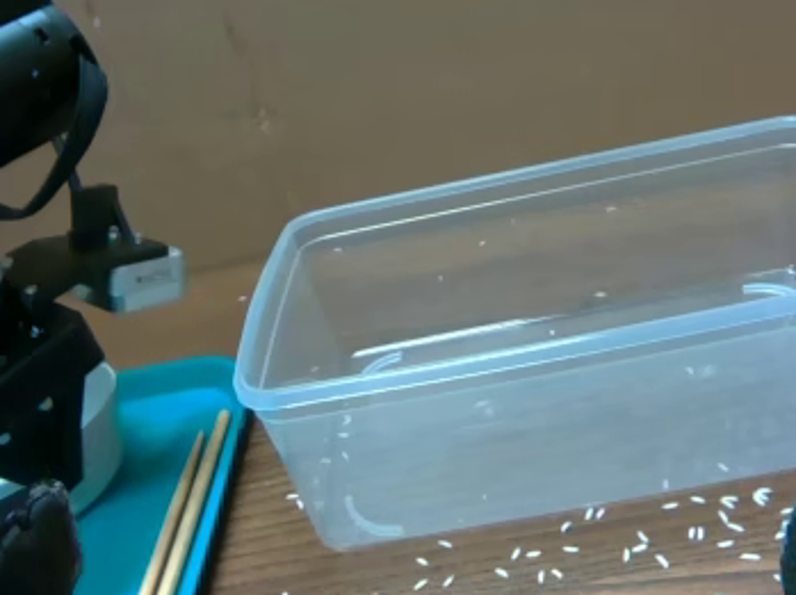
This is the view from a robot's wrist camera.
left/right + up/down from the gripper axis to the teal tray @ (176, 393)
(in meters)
0.165 metres to the left and 0.211 metres down
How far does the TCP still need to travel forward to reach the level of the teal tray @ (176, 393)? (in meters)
0.326 metres
